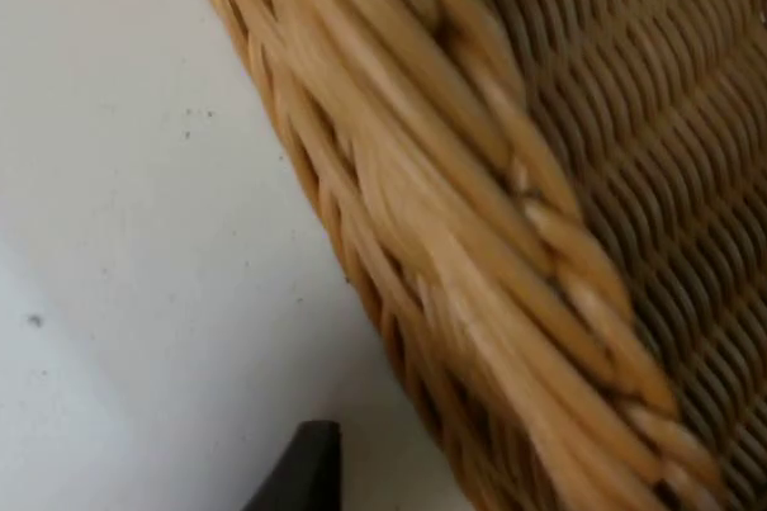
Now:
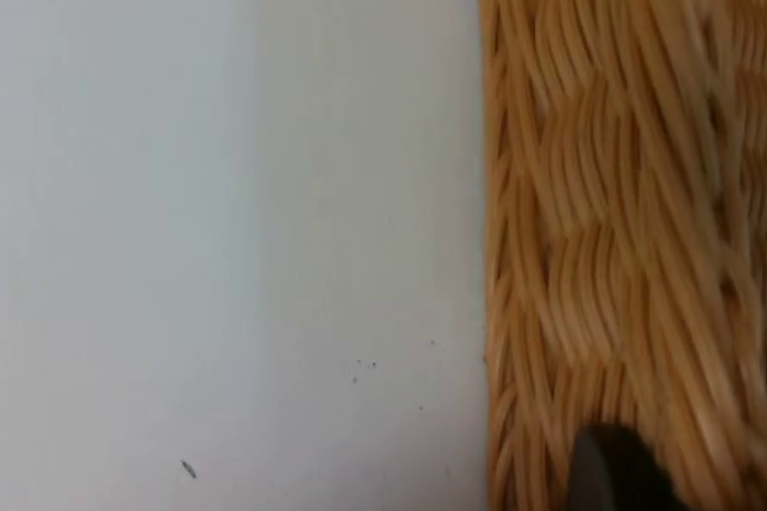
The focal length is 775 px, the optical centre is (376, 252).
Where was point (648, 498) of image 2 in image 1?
on the gripper
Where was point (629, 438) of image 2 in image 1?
on the gripper
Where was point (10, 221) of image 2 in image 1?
out of view
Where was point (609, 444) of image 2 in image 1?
on the gripper
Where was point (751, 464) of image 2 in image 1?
on the gripper
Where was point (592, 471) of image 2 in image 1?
on the gripper
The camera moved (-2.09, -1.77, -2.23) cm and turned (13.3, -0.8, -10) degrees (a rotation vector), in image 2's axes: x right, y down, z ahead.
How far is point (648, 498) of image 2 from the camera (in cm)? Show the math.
Same point in image 1: it moves with the camera, so can't triangulate
Depth by eye ≈ 9.1 cm
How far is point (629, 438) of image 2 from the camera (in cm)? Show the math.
Same point in image 1: it moves with the camera, so can't triangulate
Depth by eye ≈ 10.9 cm
